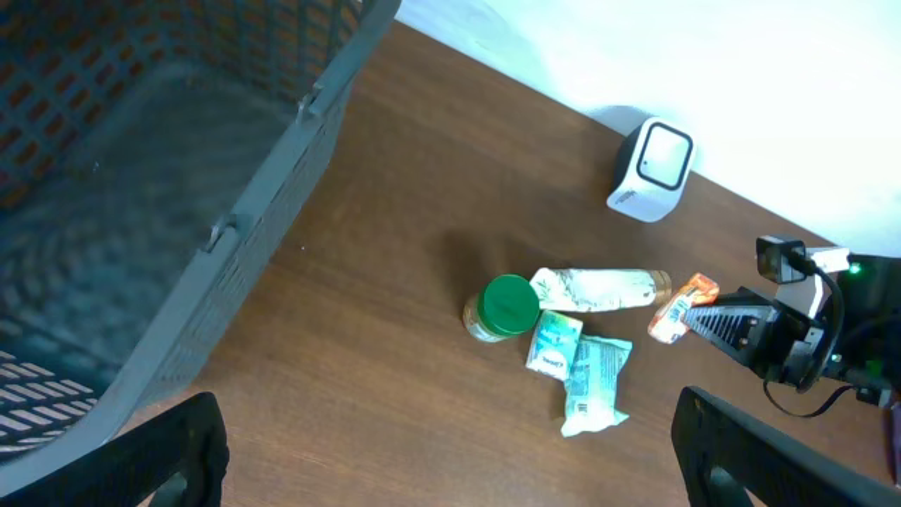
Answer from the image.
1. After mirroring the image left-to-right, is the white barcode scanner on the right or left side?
Left.
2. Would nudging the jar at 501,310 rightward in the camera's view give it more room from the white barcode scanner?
No.
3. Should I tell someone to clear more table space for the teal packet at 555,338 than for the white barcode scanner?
No.
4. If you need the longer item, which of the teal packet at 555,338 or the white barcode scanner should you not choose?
The teal packet.
